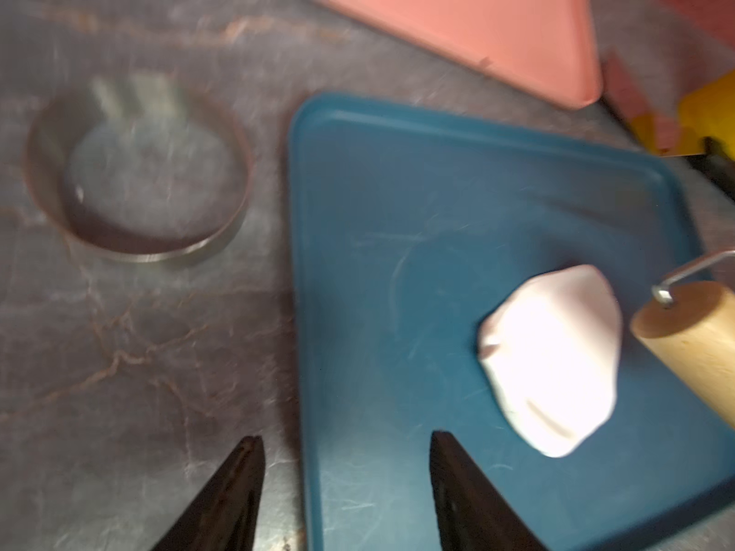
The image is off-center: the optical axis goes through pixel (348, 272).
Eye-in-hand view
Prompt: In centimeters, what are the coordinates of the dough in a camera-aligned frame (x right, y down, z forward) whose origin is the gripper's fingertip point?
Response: (13.4, 0.1, 10.4)

